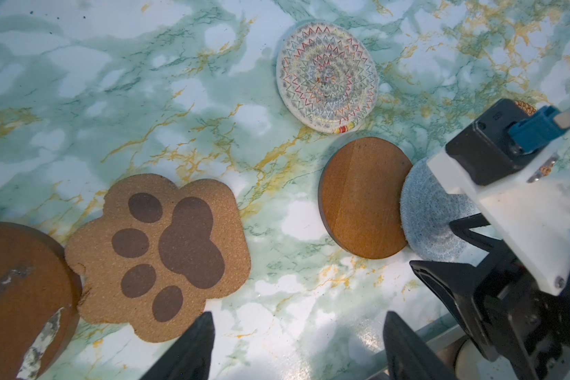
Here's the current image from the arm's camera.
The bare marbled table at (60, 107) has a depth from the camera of 17.4 cm.
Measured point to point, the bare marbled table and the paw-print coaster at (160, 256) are 12.9 cm apart.
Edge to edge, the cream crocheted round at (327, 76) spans 10.9 cm.
